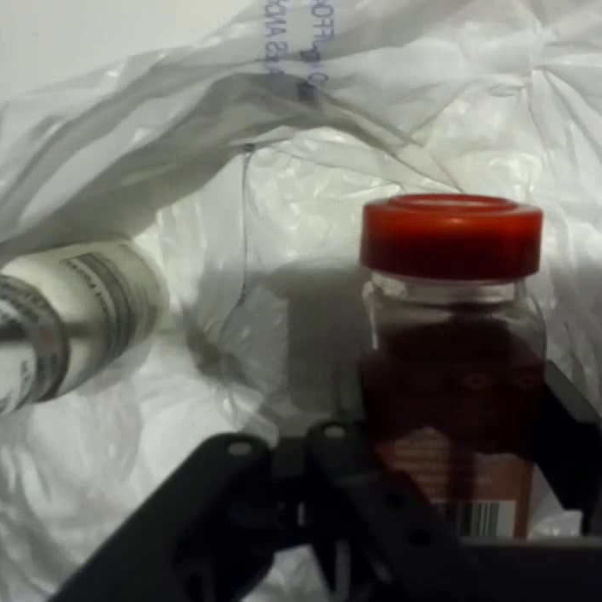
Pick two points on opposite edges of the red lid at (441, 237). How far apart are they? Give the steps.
Actual span ≈ 4.1 cm
Edges: (362, 234), (541, 242)
Span in pixels = √((541 − 362)² + (242 − 234)²) = 179 px
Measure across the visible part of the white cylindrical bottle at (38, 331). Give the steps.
Actual span ≈ 4.2 cm
Edges: (14, 257), (59, 396)
Span in pixels = √((59 − 14)² + (396 − 257)²) = 146 px
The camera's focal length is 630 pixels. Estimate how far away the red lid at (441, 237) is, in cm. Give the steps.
Distance from the camera = focal length × actual span / span in pixels = 630 × 4.1 / 179 = 14.4 cm
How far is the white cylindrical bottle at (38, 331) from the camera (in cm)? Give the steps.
Distance from the camera = focal length × actual span / span in pixels = 630 × 4.2 / 146 = 18.1 cm
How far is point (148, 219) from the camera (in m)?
0.230
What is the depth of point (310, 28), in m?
0.173
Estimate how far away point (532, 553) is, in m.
0.094
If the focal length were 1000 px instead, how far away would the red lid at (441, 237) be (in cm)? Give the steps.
Distance from the camera = focal length × actual span / span in pixels = 1000 × 4.1 / 179 = 22.9 cm
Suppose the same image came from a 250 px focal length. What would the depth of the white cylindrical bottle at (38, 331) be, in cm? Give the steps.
Distance from the camera = focal length × actual span / span in pixels = 250 × 4.2 / 146 = 7.2 cm
